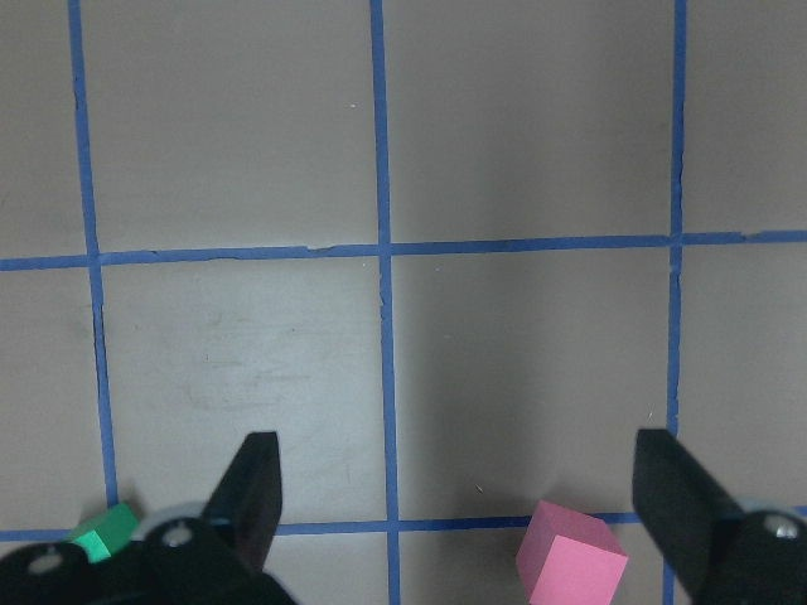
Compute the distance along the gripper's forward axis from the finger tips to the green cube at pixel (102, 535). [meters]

0.255 meters

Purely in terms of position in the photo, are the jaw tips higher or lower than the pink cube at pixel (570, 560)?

higher

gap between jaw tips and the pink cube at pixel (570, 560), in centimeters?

34.3 centimeters

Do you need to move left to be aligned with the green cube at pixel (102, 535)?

yes

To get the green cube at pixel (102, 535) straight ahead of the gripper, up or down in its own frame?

down

